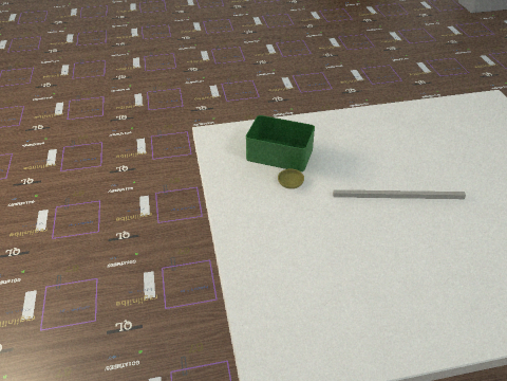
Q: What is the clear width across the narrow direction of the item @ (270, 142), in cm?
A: 8.7
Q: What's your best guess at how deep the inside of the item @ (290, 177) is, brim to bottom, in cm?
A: 0.7
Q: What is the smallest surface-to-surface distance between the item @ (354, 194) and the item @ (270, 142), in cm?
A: 8.9
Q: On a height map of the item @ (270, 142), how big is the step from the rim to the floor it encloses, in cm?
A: 6.1
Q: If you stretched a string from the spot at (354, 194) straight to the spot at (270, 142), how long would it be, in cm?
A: 24.5
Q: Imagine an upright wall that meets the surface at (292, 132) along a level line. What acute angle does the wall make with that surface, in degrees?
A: 0
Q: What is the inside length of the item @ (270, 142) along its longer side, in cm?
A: 13.0
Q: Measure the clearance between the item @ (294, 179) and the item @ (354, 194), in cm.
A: 6.5
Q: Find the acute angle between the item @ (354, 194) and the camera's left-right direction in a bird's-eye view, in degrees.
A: 2
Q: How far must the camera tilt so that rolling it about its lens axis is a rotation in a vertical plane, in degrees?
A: 43
